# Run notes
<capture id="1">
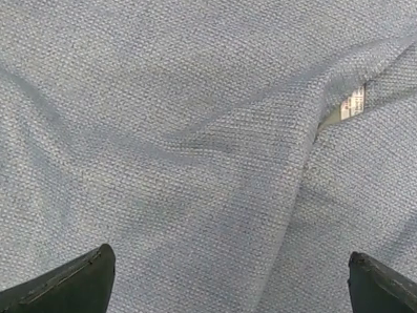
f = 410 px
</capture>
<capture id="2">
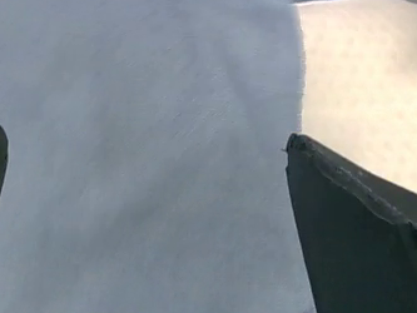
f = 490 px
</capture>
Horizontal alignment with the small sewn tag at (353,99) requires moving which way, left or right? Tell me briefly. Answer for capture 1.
I'm going with right.

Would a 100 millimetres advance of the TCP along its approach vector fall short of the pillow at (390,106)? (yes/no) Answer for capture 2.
Yes

